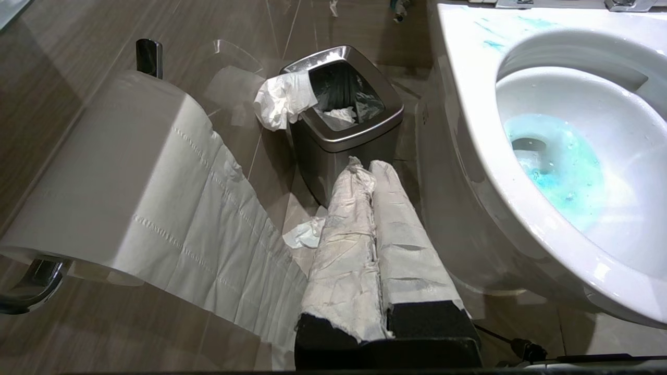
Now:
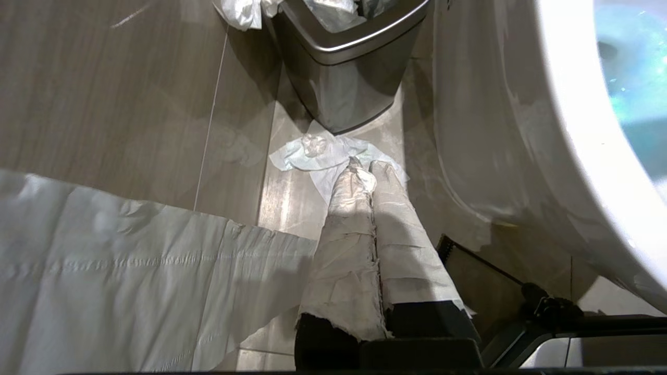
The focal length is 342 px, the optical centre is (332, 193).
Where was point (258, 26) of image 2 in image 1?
[284, 127]
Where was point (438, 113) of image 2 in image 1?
[424, 201]
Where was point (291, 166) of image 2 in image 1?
[300, 245]
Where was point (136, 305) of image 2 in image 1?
[226, 228]
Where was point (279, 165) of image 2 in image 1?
[291, 243]
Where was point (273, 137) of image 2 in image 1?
[286, 221]
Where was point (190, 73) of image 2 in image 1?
[237, 153]
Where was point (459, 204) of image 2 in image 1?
[449, 277]
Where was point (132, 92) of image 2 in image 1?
hidden
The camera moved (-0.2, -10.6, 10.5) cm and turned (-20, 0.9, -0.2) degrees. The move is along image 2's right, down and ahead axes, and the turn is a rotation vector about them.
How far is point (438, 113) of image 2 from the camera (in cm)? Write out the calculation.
In image 1: (424, 201)
Lens distortion: small
Corrected for the turn = (424, 201) rotated by (20, -0.9, 0.2) degrees = (423, 78)
Disparity in y = 78 - 113 = -35 px
Pixels from centre = 78 - 193 = -115 px
Depth = (focal length × move down - pixels from centre × move ahead) / disparity = (342 × (-10.6) - (-115) × 10.5) / (-35) = (-3625.2 - (-1207.5)) / (-35) = -2417.7 / (-35) = 69.1 cm
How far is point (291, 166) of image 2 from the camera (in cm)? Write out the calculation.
In image 1: (300, 245)
Lens distortion: small
Corrected for the turn = (300, 245) rotated by (20, -0.9, 0.2) degrees = (294, 124)
Disparity in y = 124 - 166 = -42 px
Pixels from centre = 124 - 193 = -69 px
Depth = (focal length × move down - pixels from centre × move ahead) / disparity = (342 × (-10.6) - (-69) × 10.5) / (-42) = (-3625.2 - (-724.5)) / (-42) = -2900.7 / (-42) = 69.1 cm
